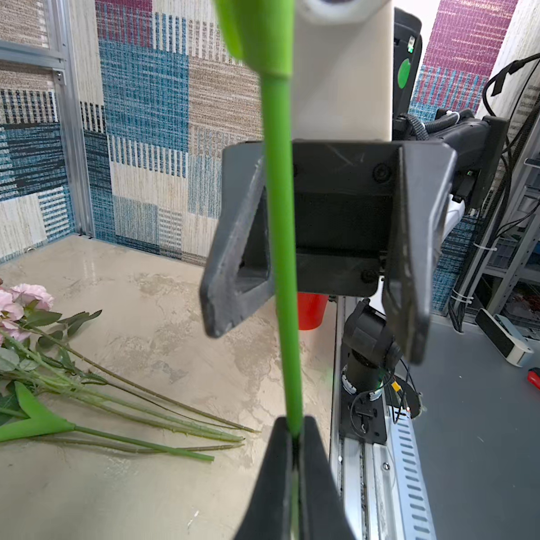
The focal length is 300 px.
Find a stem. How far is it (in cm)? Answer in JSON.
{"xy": [93, 432], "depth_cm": 37.9}
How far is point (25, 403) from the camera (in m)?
0.378
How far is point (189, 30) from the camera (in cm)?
62.4
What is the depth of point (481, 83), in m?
0.578
